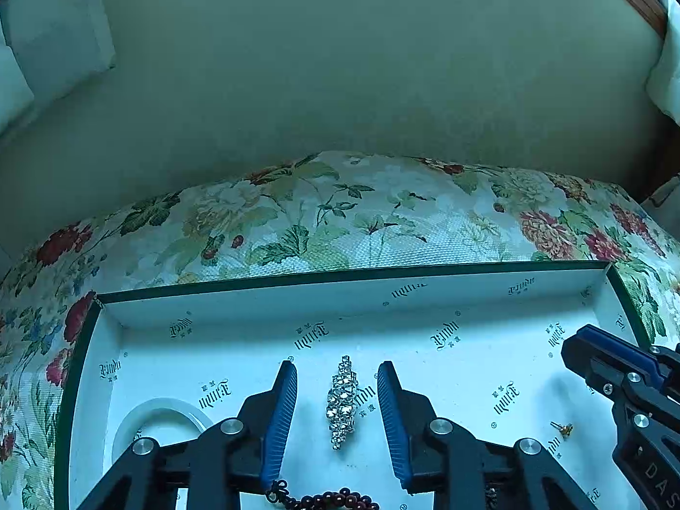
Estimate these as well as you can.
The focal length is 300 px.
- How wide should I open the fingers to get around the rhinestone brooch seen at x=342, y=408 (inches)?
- 0.5in
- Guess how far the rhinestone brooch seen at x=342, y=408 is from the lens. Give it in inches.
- 5.0in
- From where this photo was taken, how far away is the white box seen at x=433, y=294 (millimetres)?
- 150mm
